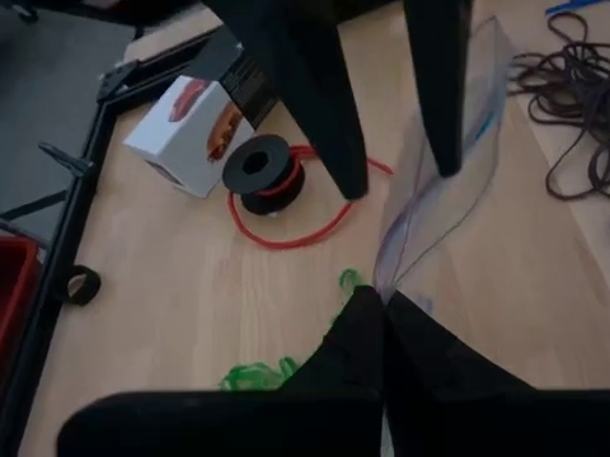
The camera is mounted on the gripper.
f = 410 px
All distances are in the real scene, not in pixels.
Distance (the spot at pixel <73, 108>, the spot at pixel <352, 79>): 2.35m
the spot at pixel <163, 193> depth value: 0.46m
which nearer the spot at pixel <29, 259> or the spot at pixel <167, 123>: The spot at pixel <167, 123>
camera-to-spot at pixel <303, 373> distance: 0.06m
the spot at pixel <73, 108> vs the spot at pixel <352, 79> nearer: The spot at pixel <352, 79>
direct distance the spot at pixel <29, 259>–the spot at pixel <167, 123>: 0.99m
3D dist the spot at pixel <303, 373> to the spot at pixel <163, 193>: 0.43m
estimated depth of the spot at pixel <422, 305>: 0.28m
